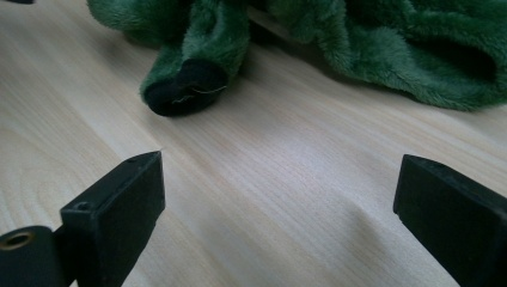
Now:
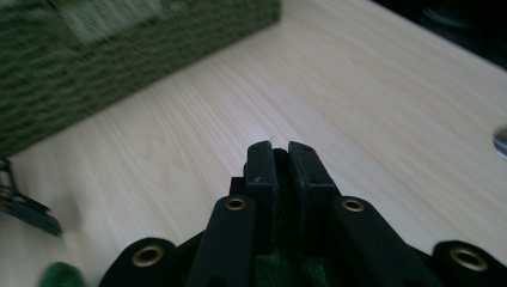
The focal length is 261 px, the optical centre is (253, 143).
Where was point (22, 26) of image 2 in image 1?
out of view
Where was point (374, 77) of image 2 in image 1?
out of view
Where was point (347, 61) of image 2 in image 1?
out of view
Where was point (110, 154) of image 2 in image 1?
out of view
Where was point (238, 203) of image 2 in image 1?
on the gripper
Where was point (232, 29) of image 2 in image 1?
out of view
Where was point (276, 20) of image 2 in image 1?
out of view
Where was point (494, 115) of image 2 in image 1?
out of view
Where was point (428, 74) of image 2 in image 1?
out of view
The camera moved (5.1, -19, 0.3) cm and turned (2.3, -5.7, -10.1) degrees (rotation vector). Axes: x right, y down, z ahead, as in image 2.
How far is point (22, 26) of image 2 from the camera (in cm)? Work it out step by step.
In image 1: out of view, so can't triangulate
Depth ≈ 19.7 cm
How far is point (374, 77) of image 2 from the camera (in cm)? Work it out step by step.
In image 1: out of view, so can't triangulate
Depth ≈ 29.1 cm
